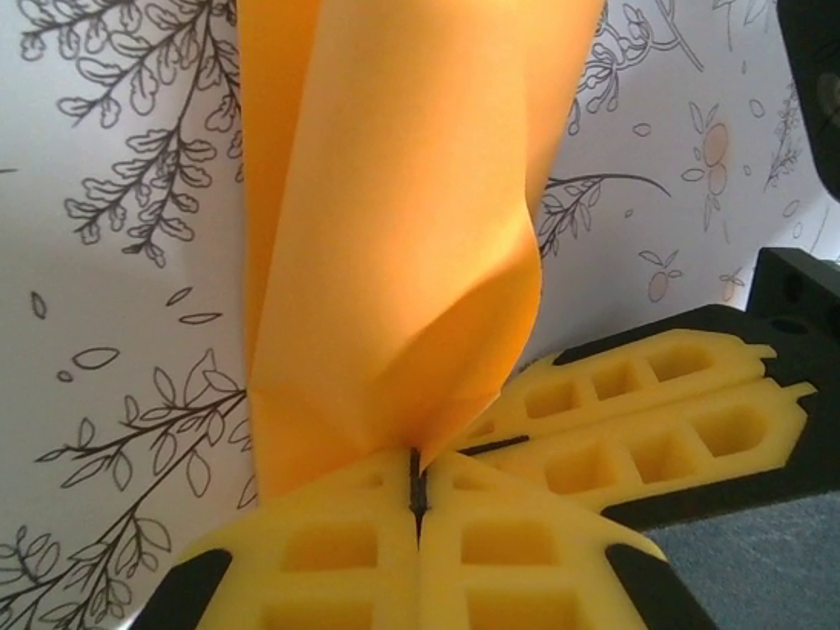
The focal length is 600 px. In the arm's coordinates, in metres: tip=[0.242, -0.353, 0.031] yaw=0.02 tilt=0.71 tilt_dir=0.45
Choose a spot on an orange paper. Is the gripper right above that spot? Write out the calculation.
Orange paper: pixel (387, 202)
Spot straight below the gripper: (363, 444)
Offset right in the picture ≈ -0.010 m (measured in the arm's xy plane; from this camera angle, the point appears right of the landing spot)
Offset up in the picture ≈ 0.044 m
Picture right, in the arm's axes = (cos(yaw), sin(yaw)) = (cos(0.02), sin(0.02)) = (1.000, 0.020)
Picture up, in the arm's axes = (-sin(yaw), cos(yaw)) = (-0.020, 1.000)
Move = offset right · picture right + offset up · picture up = -0.010 · (1.000, 0.020) + 0.044 · (-0.020, 1.000) = (-0.011, 0.044) m
Goal = tip + move = (0.242, -0.353) + (-0.011, 0.044) = (0.231, -0.309) m
Distance to move = √((-0.011)² + 0.044²) = 0.045 m
Lined up (within 0.02 m)? 0.045 ≥ 0.02, so no
